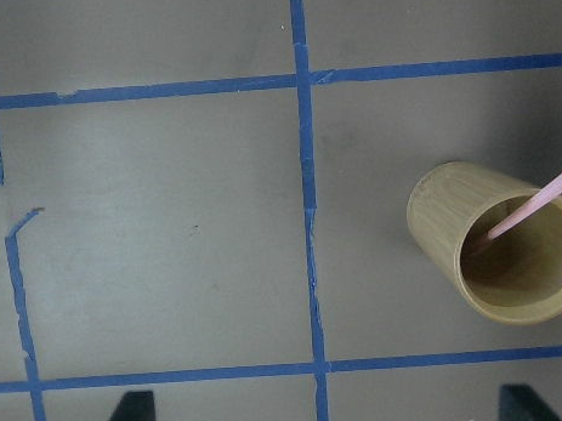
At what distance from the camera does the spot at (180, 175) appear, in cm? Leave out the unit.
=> 44.7
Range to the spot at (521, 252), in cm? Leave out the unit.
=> 40.5
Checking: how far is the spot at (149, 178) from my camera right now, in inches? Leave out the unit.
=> 17.7
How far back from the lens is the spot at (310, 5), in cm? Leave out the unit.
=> 41.9
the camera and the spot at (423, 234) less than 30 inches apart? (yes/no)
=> Yes
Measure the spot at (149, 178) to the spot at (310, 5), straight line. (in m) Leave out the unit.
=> 0.182
